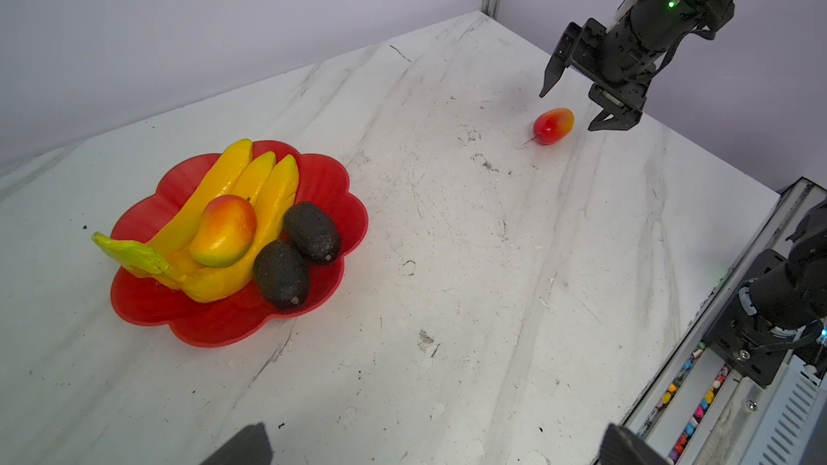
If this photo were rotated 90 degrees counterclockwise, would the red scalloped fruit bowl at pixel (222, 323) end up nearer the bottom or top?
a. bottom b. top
a. bottom
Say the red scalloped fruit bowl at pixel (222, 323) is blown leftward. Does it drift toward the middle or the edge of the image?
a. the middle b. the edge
b. the edge
